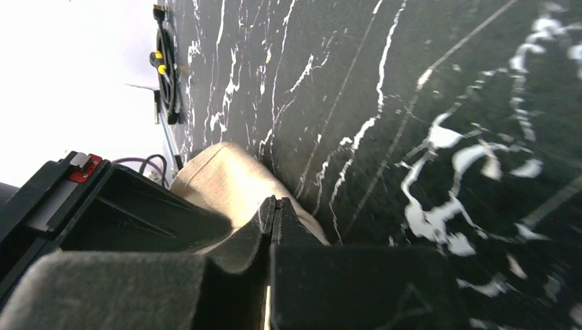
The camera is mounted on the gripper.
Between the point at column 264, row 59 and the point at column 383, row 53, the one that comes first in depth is the point at column 383, row 53.
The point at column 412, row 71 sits 98 millimetres from the camera.
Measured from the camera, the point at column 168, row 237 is 175 millimetres away.
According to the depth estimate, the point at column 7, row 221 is 130 millimetres from the camera.
